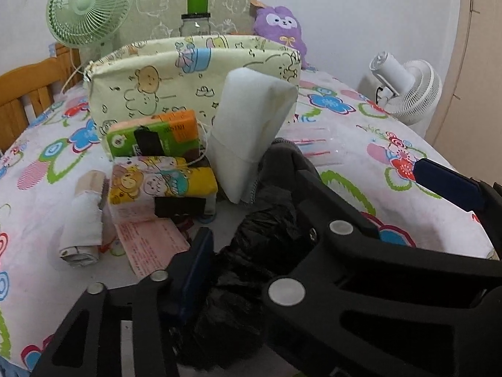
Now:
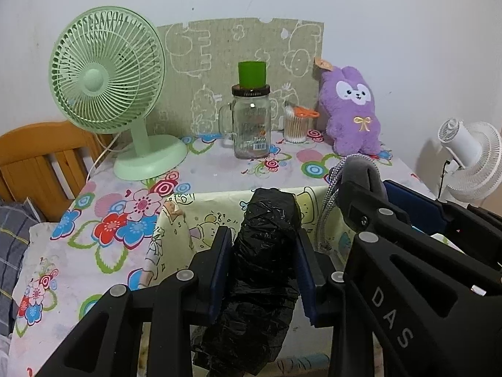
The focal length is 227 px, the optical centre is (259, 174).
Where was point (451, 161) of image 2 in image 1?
[383, 88]
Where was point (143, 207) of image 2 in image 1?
hidden
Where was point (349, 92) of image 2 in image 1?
[277, 20]
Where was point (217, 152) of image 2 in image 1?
hidden
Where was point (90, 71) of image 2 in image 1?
out of view
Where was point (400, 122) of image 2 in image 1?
[333, 56]
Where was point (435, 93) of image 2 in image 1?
[367, 34]
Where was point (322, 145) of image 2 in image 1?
hidden
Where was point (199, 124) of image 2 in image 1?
hidden
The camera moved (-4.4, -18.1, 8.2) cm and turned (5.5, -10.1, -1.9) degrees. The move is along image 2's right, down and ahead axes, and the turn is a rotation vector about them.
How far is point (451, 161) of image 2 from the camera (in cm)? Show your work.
Same point in image 1: (383, 88)
Lens distortion: too large to triangulate
Depth by eye ≈ 51.7 cm
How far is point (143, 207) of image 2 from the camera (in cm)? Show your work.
Same point in image 1: hidden, so can't triangulate
Depth by eye ≈ 32.9 cm
